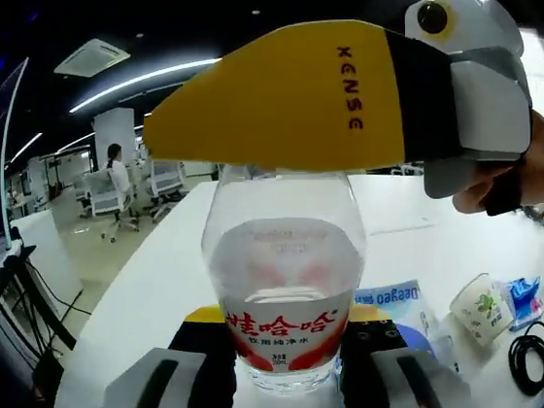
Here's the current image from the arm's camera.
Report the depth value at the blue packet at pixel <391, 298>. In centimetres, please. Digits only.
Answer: 19.8
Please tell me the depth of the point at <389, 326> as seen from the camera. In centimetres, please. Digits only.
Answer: 6.6
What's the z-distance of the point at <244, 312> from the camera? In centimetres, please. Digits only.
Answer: 6.1
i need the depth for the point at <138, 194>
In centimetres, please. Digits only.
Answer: 278.0
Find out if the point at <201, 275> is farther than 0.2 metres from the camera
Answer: Yes
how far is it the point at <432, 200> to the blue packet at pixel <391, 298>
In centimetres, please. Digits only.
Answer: 62.4
